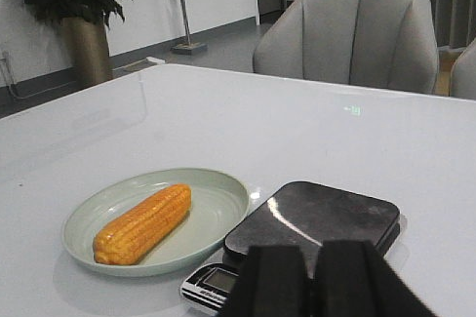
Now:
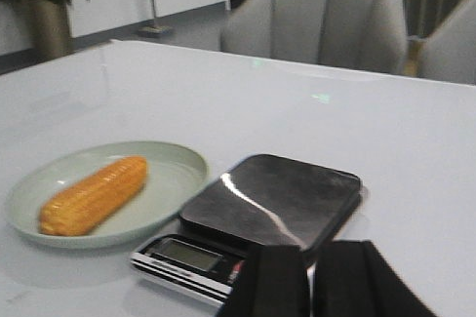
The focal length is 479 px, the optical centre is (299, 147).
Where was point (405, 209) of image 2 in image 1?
[442, 236]
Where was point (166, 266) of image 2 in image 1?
[213, 296]
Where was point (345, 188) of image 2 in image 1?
[383, 217]
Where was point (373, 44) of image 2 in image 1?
[404, 62]
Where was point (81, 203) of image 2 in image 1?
[132, 233]
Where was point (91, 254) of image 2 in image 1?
[142, 281]
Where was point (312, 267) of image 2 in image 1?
hidden
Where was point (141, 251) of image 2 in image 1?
[189, 280]
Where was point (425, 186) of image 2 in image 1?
[462, 212]
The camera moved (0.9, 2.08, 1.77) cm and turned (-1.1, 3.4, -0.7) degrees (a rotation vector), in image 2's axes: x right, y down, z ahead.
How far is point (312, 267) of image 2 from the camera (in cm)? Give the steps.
Match in image 1: hidden, so can't triangulate
Depth by eye ≈ 39.2 cm
